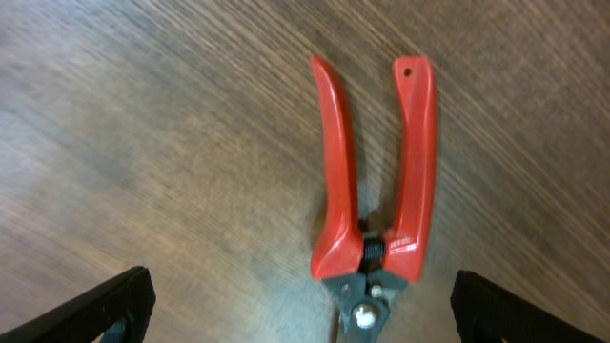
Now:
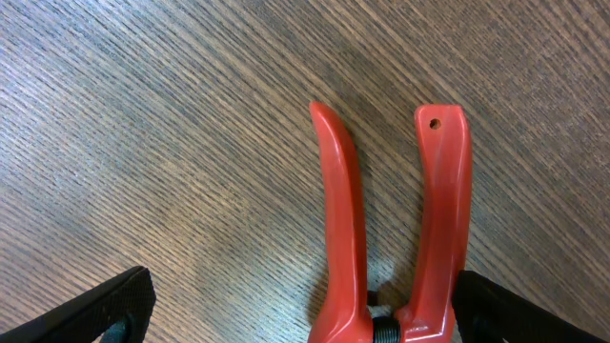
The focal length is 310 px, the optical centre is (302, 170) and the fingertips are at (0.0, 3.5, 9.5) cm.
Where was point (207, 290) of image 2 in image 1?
[228, 223]
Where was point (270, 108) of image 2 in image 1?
[273, 68]
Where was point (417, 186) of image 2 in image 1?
[396, 129]
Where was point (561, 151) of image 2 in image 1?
[508, 95]
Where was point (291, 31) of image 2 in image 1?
[287, 4]
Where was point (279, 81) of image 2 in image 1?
[280, 46]
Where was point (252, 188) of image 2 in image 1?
[261, 135]
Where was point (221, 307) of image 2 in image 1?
[240, 237]
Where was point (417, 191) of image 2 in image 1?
[396, 134]
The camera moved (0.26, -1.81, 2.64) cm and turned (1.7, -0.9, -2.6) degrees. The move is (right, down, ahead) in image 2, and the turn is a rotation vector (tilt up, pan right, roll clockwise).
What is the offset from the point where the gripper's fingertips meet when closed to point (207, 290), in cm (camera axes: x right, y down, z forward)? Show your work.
In image 1: (228, 223)
Lens distortion: small
Without the rotation = (228, 223) rotated by (-1.7, 0.9, 2.6) degrees = (230, 229)
Disparity in y = 229 - 290 = -61 px
Pixels from centre = 229 - 170 = 59 px
Depth = (focal length × move down - pixels from centre × move ahead) / disparity = (310 × (-1.81) - 59 × 2.64) / (-61) = (-561.1 - 155.76) / (-61) = -716.86 / (-61) = 11.8 cm
Right of the camera = (x - centre x) × depth / focal length = (207 - 302) × 11.8 / 310 = -3.6 cm
Down from the camera = (y - centre y) × depth / focal length = (290 - 170) × 11.8 / 310 = 4.6 cm
From the fingertips = (right, down, depth) - fingertips = (-3.6, 4.6, 11.8) - (0.0, 3.5, 9.5) = (-3.6, 1.1, 2.3) cm
Would closing now pinch that exact spot? no
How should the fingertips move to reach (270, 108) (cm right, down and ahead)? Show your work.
In image 1: (273, 68)
Lens distortion: small
Without the rotation = (273, 68) rotated by (-1.7, 0.9, 2.6) degrees = (283, 77)
Disparity in y = 77 - 108 = -31 px
Pixels from centre = 77 - 170 = -93 px
Depth = (focal length × move down - pixels from centre × move ahead) / disparity = (310 × (-1.81) - (-93) × 2.64) / (-31) = (-561.1 - (-245.52)) / (-31) = -315.58 / (-31) = 10.2 cm
Right of the camera = (x - centre x) × depth / focal length = (270 - 302) × 10.2 / 310 = -1.1 cm
Down from the camera = (y - centre y) × depth / focal length = (108 - 170) × 10.2 / 310 = -2.0 cm
From the fingertips = (right, down, depth) - fingertips = (-1.1, -2.0, 10.2) - (0.0, 3.5, 9.5) = (-1.1, -5.5, 0.7) cm
Would closing now pinch that exact spot? no
